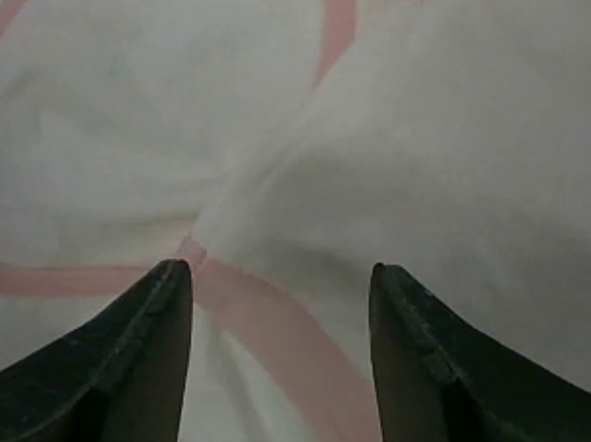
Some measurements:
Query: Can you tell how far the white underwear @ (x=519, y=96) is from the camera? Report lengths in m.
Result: 0.167 m
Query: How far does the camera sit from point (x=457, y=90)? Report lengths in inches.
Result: 6.7 in
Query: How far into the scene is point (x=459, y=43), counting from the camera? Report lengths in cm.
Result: 16.8 cm
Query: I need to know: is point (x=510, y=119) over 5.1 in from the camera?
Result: Yes
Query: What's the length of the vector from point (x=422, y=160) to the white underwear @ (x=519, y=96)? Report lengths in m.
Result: 0.026 m
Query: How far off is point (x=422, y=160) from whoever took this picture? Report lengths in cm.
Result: 17.8 cm
